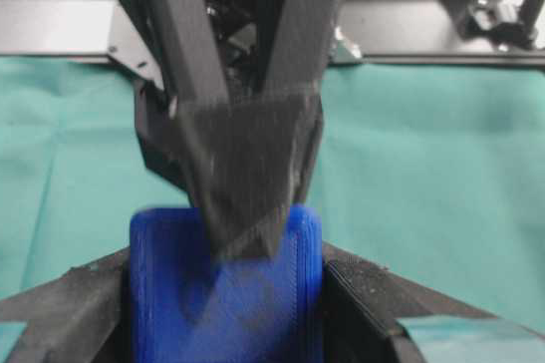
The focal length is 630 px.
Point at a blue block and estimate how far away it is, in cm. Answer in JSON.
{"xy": [233, 324], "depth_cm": 14.5}
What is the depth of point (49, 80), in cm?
60.0
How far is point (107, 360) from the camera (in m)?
0.136
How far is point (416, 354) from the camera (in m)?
0.094
